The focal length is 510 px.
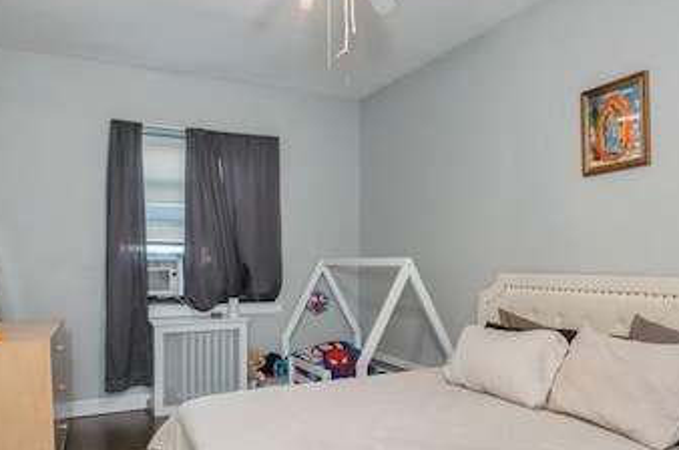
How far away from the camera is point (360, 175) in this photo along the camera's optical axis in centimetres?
479

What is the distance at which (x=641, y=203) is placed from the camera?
255cm

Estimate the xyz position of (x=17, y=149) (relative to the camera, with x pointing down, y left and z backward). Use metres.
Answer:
(-0.50, 2.25, -3.54)

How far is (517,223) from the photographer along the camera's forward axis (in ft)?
10.4

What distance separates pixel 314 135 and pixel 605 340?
3140 millimetres

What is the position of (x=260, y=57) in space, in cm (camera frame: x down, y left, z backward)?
(-115, 58, -383)

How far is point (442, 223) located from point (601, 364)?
187 cm

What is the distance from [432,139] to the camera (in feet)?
12.8

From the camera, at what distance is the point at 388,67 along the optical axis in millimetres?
4088

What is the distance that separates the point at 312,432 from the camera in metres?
1.69

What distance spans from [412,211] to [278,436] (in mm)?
2656

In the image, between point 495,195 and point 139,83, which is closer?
point 495,195

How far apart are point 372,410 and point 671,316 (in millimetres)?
1353

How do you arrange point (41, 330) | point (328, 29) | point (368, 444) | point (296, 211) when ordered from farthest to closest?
1. point (296, 211)
2. point (328, 29)
3. point (41, 330)
4. point (368, 444)

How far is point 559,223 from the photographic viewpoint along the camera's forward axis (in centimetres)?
292

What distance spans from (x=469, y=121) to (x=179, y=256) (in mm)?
2361

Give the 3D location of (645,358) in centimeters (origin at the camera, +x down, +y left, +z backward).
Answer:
(50, -110, -187)

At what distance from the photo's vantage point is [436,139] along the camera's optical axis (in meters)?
3.87

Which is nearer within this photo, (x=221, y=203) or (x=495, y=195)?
(x=495, y=195)

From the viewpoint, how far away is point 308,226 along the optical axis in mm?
4574

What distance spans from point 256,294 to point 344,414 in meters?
2.39

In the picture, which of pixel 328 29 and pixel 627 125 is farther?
pixel 328 29

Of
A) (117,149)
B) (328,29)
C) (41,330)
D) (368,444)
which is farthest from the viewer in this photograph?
(117,149)
